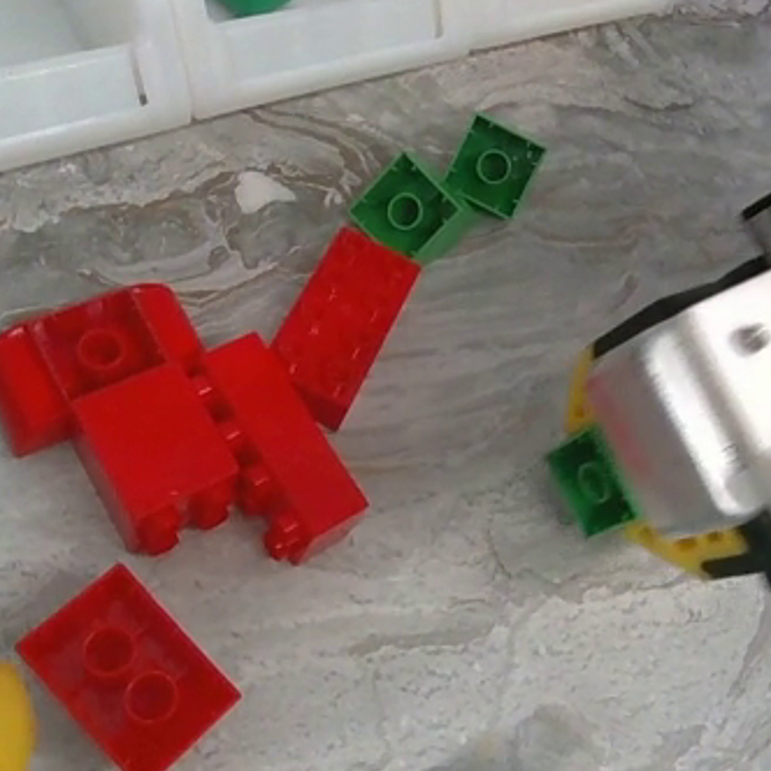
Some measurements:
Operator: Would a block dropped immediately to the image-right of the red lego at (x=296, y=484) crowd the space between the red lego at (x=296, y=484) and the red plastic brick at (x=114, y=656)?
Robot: No
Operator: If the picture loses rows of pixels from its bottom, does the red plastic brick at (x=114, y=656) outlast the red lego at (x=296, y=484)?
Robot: No
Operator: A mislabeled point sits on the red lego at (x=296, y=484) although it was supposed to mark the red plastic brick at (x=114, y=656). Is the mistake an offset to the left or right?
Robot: Right
